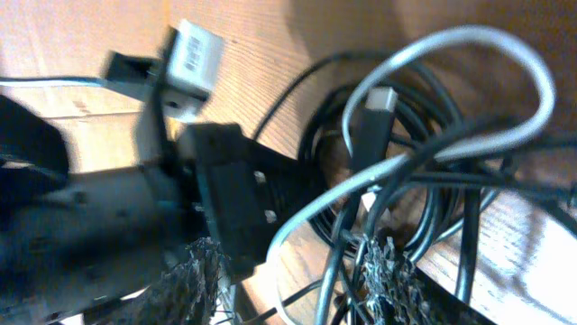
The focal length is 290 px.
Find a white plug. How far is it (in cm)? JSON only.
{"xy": [199, 46], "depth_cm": 14.9}
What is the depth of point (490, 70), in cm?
10.4
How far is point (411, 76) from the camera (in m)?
0.131
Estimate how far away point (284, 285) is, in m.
0.281
